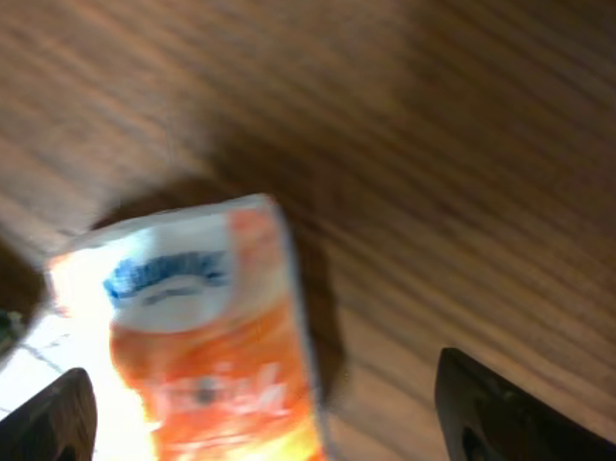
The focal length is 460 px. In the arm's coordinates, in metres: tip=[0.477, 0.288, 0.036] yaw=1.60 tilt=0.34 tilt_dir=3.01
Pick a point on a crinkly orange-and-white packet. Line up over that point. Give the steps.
Crinkly orange-and-white packet: at (176, 282)
Going straight down, the gripper lands at: (248, 378)
Gap right in the picture ≈ -0.016 m
Gap up in the picture ≈ 0.021 m
Picture right, in the arm's axes = (cos(yaw), sin(yaw)) = (cos(1.60), sin(1.60)) = (-0.029, 1.000)
Picture up, in the arm's axes = (-sin(yaw), cos(yaw)) = (-1.000, -0.029)
Move = gap right × picture right + gap up × picture up = -0.016 × (-0.029, 1.000) + 0.021 × (-1.000, -0.029) = (-0.021, -0.017) m
Goal = tip + move = (0.477, 0.288) + (-0.021, -0.017) = (0.456, 0.271) m
Distance to move = √((-0.021)² + (-0.017)²) = 0.027 m
Lined up before the move (within 0.02 m)? 0.027 ≥ 0.02, so no
